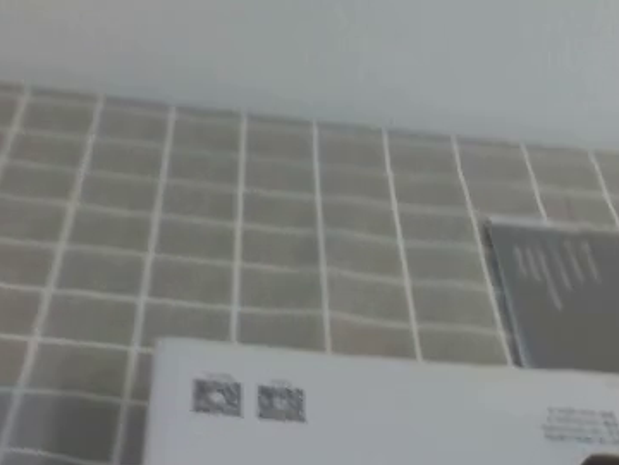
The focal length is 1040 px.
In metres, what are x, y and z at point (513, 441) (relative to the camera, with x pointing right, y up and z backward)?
(0.081, -0.084, -0.416)

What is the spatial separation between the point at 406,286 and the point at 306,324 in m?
0.071

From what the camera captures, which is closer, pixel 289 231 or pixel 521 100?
pixel 289 231

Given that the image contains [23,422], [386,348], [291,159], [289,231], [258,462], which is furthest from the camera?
[291,159]

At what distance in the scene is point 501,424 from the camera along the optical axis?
423mm

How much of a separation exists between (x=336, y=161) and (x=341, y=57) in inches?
2.77

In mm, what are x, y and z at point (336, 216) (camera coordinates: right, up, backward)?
(16, 10, -633)

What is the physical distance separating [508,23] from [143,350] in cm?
33.8

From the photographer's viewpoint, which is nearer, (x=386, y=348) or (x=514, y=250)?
(x=386, y=348)

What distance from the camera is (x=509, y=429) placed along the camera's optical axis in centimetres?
42.1

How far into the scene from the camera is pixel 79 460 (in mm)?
440

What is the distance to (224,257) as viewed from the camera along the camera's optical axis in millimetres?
581

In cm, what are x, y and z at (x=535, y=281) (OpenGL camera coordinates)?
(12.9, -2.8, -60.4)

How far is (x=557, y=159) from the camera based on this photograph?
0.729 meters

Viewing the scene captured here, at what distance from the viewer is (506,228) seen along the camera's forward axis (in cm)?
64.8

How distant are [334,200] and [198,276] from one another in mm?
122

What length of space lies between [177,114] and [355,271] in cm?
19.6

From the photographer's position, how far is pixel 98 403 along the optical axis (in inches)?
18.53

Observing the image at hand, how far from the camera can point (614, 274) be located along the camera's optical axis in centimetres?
62.0

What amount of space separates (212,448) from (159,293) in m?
0.174

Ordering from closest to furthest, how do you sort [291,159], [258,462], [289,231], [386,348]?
1. [258,462]
2. [386,348]
3. [289,231]
4. [291,159]

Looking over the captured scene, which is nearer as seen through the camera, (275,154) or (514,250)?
(514,250)

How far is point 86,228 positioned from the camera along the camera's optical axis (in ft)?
1.920
